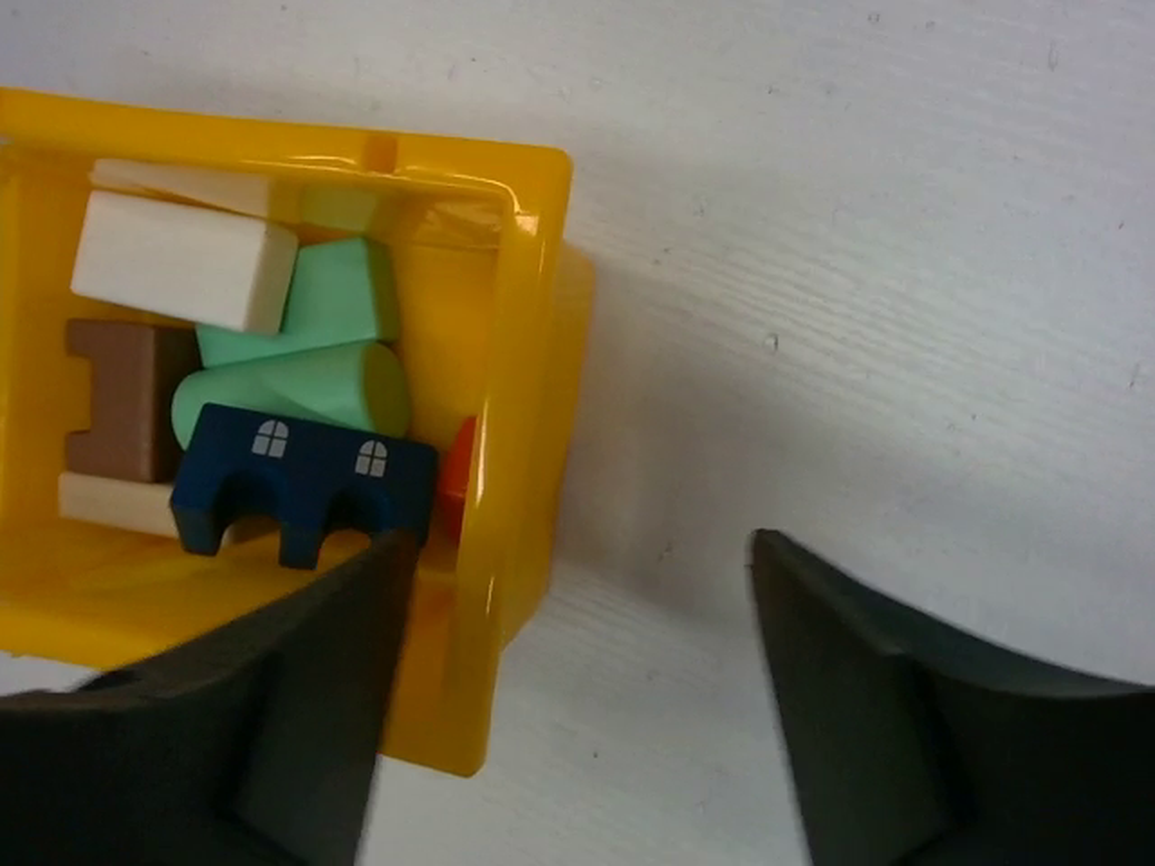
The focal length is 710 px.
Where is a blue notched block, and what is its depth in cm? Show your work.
Position in the image: (314, 477)
Endpoints: (179, 474), (430, 519)
Apparent size = sqrt((430 - 179)^2 + (519 - 474)^2) = 255 px
Real size: about 6.4 cm
Distance = focal length * real size / apparent size = 710 * 6.4 / 255 = 17.8 cm
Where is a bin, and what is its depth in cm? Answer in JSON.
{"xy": [511, 190], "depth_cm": 12.1}
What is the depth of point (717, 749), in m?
0.201
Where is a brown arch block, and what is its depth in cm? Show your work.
Position in the image: (141, 361)
Endpoints: (131, 480), (133, 323)
Apparent size = sqrt((133 - 131)^2 + (480 - 323)^2) = 157 px
Real size: about 4.3 cm
Distance = focal length * real size / apparent size = 710 * 4.3 / 157 = 19.4 cm
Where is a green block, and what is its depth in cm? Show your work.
Position in the image: (347, 386)
Endpoints: (174, 399), (407, 388)
Apparent size = sqrt((407 - 174)^2 + (399 - 388)^2) = 233 px
Real size: about 6.4 cm
Distance = focal length * real size / apparent size = 710 * 6.4 / 233 = 19.5 cm
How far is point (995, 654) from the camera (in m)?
0.081
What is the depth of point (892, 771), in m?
0.081
